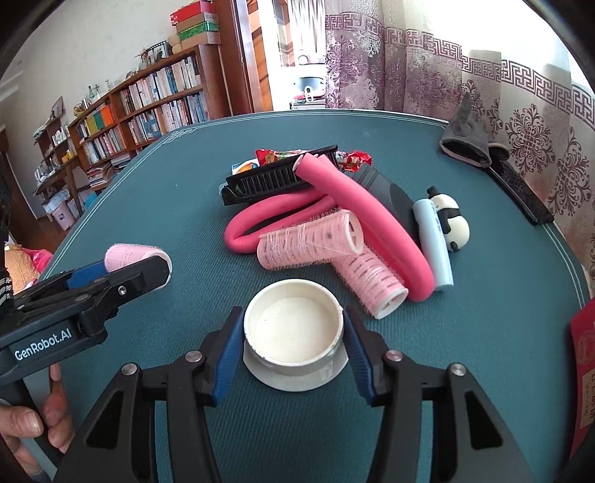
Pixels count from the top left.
<question>What is the true 3D distance from the point at (401, 292) to the point at (388, 184)? Tell me briefly.</question>
<answer>Estimated: 8.2 cm.</answer>
<question>Compute the depth of the point at (108, 241) in camera coordinates. Tell me briefly.</question>
<answer>Around 22.2 cm.</answer>
<question>If I'm looking through this camera, how far away is the point at (388, 184)? Answer in a sentence.</question>
<answer>It's roughly 15.2 cm from the lens.</answer>
<question>Please compare the point at (205, 138) and the point at (401, 292) and say which is nearer to the camera. Answer in a sentence.</question>
<answer>The point at (401, 292) is the nearer one.</answer>
